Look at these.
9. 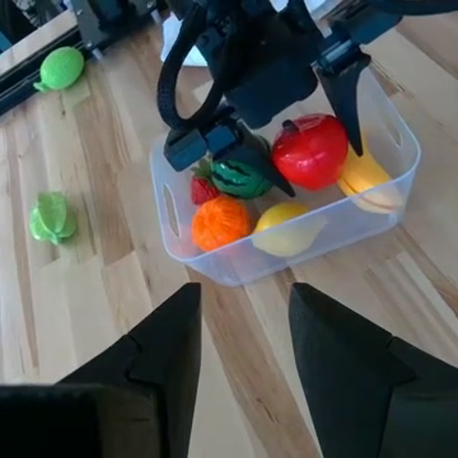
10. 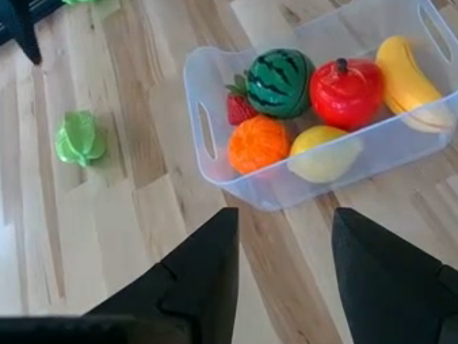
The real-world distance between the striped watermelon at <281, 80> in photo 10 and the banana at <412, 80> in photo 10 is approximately 9.8 cm.
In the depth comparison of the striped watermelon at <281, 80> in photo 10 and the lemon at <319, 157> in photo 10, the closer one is the lemon.
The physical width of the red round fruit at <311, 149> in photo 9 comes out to 5.6 cm.
